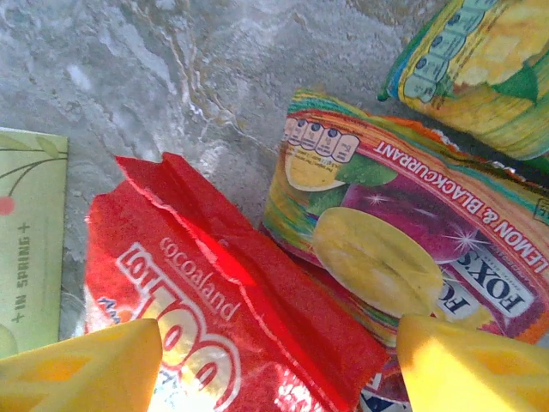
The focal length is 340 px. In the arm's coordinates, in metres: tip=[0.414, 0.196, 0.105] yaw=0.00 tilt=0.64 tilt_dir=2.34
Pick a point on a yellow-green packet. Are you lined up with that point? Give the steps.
Yellow-green packet: at (33, 158)
Spot straight below the gripper: (299, 317)
Error right in the image ~ -0.227 m
Error up in the image ~ 0.075 m
Image right, in the arm's axes = (cos(yaw), sin(yaw)) = (cos(0.00), sin(0.00)) = (1.000, 0.000)
Image up, in the arm's axes = (-sin(yaw), cos(yaw)) = (0.000, 1.000)
Move = error right * image right + error up * image up = -0.227 * (1.000, 0.000) + 0.075 * (0.000, 1.000) = (-0.227, 0.075) m
Goal = tip + move = (0.414, 0.196) + (-0.227, 0.075) = (0.187, 0.271) m
Distance to move = sqrt((-0.227)**2 + 0.075**2) = 0.239 m
Lined up (within 0.02 m)? 0.239 >= 0.02, so no
